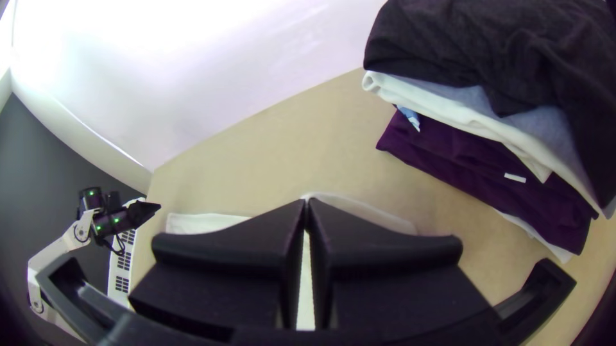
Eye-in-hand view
The distance between the lens and the surface at [308, 63] is 53.2 cm.
The distance between the camera and the surface at [465, 170] comes out to 19.8 cm.
When the surface at [154, 225] and the surface at [456, 234] are compared by distance to the camera, the closer is the surface at [456, 234].
